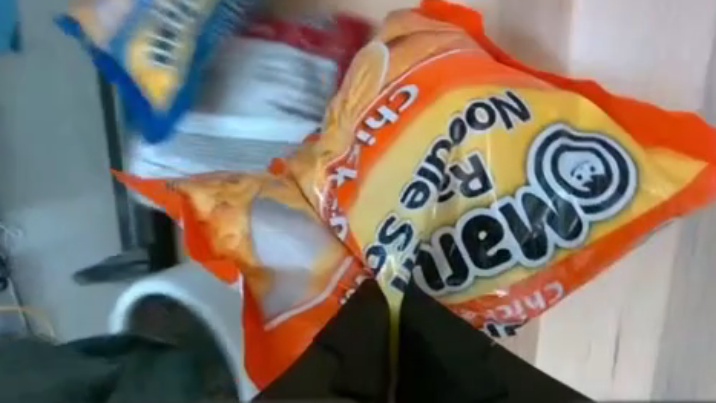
### Depth estimate for the orange noodle packet at <491, 229>, please. Measure in inches.
4.1 in

### From the camera, how far is pixel <230, 123> (inches)?
8.2 in

### camera to pixel <587, 212> distance pls
Measure in inches.
4.1 in

### Is pixel <331, 340> in excess of 2 in from the lens? (Y/N)
Y

### What distance separates pixel <713, 293> from the orange noodle packet at <491, 229> (inches)?
4.7 in

### How far does pixel <315, 370> lie from the point of view of this shot (inches)?
2.6 in

